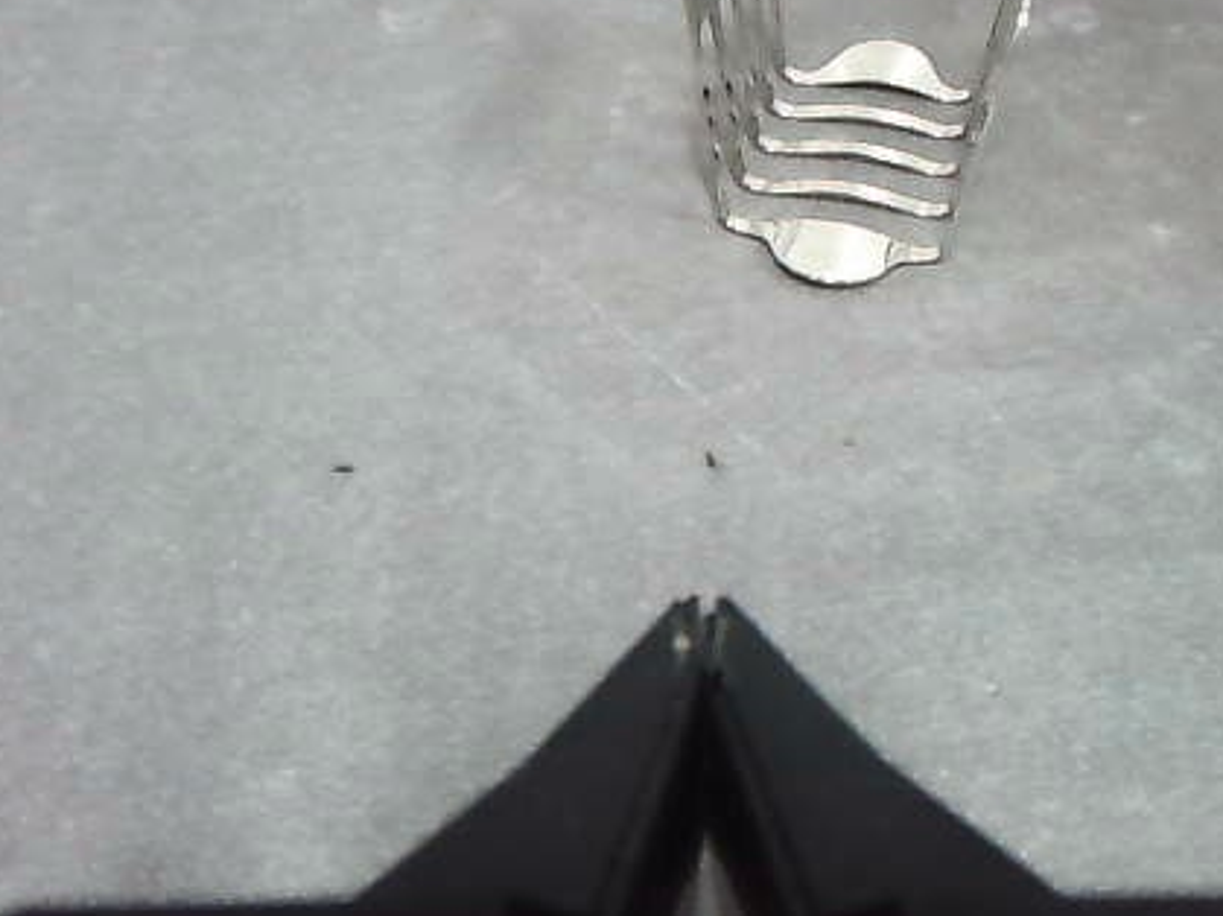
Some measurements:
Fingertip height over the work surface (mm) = 78
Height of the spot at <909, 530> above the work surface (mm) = 0
